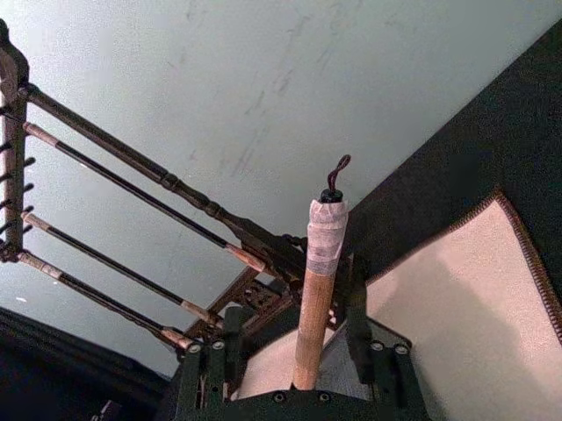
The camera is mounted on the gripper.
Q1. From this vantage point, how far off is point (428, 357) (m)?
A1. Somewhere near 0.22 m.

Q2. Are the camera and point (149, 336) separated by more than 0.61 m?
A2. Yes.

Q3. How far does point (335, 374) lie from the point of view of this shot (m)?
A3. Its depth is about 0.22 m.

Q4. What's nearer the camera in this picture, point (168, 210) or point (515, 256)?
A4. Point (515, 256), by the look of it.

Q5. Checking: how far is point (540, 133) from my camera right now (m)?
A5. Roughly 0.24 m from the viewpoint.

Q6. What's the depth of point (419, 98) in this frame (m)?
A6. Maybe 0.37 m.

